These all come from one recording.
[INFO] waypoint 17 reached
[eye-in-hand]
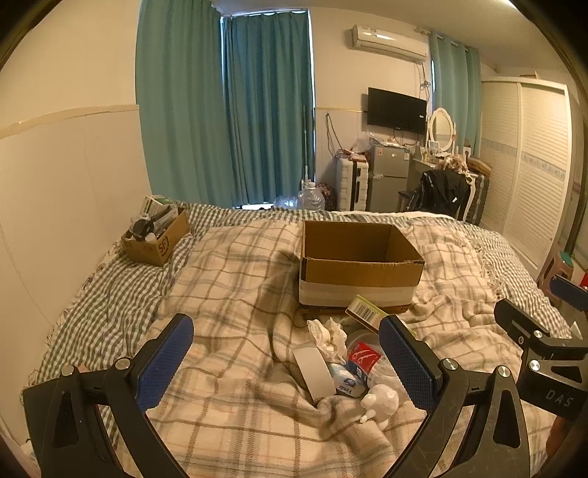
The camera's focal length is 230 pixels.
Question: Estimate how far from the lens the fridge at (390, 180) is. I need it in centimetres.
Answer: 200.4

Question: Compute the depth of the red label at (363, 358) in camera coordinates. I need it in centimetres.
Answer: 24.9

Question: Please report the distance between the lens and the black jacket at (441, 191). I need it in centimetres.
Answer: 128.4

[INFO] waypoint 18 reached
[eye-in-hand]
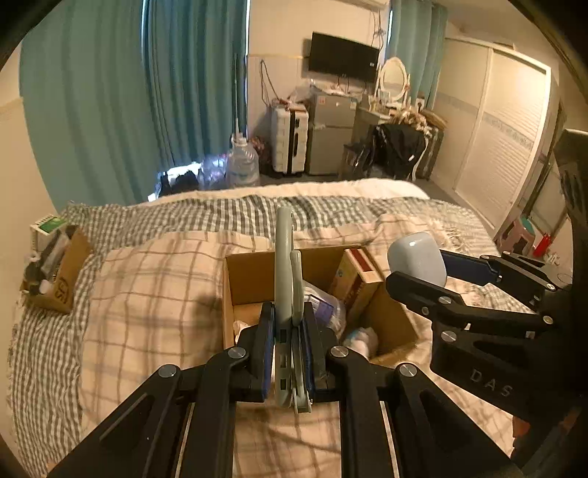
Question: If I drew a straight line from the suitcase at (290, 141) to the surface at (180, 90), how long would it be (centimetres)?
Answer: 118.7

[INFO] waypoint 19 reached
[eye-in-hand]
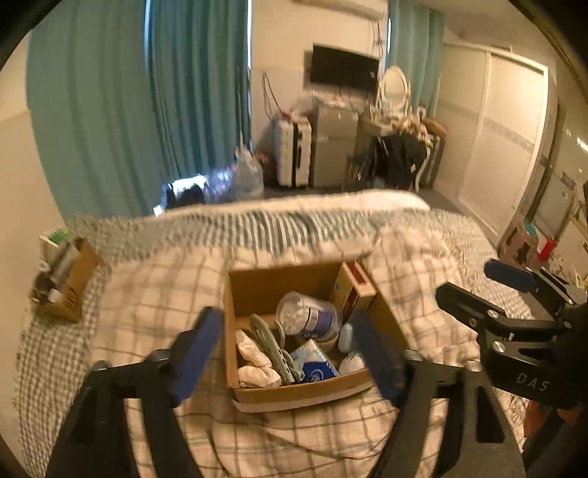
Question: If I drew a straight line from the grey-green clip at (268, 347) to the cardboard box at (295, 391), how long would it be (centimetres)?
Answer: 11.6

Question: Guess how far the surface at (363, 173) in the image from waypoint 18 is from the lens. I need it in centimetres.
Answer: 138.0

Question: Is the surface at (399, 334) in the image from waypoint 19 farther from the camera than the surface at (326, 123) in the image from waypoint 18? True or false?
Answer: False

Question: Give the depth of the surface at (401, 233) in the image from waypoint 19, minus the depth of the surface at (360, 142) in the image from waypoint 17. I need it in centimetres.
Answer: -156.0

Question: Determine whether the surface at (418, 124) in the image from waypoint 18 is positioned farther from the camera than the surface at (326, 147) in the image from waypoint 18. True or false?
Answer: False

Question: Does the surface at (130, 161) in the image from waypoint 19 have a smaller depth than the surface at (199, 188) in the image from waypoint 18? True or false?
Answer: True

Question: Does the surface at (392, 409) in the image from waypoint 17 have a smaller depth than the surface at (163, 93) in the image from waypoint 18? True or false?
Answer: True

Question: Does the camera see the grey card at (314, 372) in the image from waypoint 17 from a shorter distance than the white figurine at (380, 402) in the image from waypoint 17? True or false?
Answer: False

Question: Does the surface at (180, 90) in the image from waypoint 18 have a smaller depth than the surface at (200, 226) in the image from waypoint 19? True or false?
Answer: False

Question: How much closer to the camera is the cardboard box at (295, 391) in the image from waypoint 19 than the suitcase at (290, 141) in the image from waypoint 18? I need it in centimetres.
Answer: 157.0

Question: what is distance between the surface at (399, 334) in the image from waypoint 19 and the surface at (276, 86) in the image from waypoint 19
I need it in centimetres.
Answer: 223.6

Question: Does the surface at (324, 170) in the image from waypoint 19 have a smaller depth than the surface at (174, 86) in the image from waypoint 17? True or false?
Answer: False

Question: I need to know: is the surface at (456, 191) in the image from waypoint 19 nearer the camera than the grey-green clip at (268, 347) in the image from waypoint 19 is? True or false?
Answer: False

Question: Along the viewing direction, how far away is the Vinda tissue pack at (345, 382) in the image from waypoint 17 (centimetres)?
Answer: 23.2

